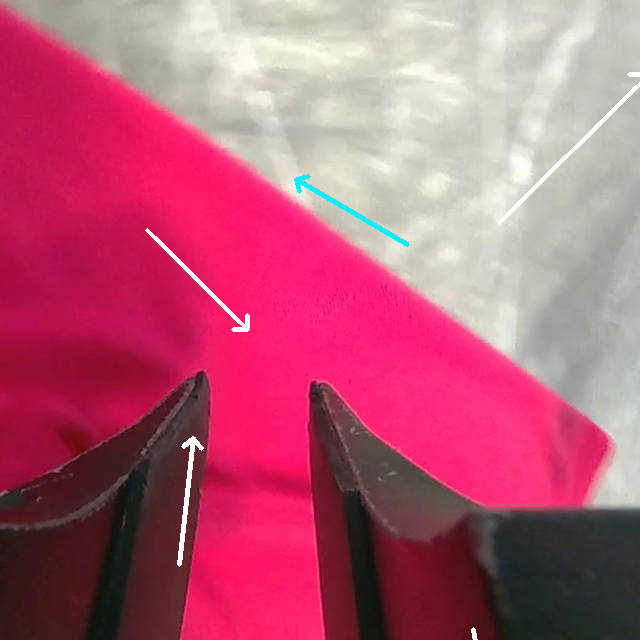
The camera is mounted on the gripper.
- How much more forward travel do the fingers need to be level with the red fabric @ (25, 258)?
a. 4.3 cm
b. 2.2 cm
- b.
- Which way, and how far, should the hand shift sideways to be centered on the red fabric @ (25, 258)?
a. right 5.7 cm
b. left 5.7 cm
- b.
